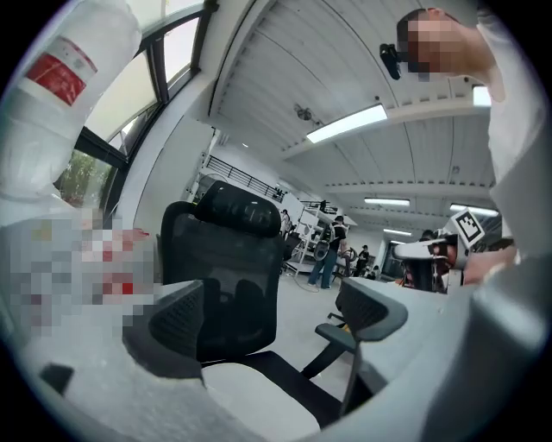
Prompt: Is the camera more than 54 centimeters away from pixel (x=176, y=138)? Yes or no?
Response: Yes.

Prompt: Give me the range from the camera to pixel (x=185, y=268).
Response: About 34.5 centimeters.

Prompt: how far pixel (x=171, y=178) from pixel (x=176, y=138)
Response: About 45.1 centimeters.

